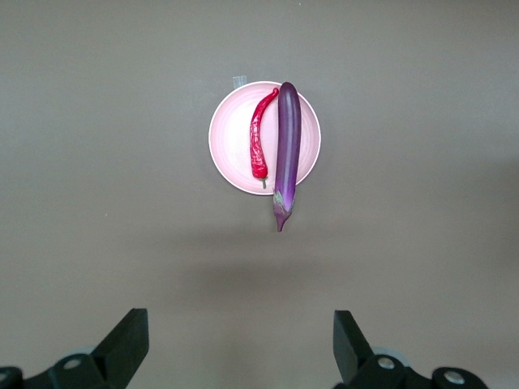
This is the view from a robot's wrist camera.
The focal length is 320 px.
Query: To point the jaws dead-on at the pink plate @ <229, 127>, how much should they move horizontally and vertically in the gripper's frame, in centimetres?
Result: 4.8 cm to the left, then 15.2 cm up
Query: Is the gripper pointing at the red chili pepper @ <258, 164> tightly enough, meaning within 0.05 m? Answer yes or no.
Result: no
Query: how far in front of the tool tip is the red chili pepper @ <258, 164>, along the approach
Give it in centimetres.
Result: 39.7 cm
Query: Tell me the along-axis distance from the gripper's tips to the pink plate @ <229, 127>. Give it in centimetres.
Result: 41.0 cm
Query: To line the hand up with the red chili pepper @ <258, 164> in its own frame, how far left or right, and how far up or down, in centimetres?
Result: 0.3 cm to the right, then 8.7 cm up
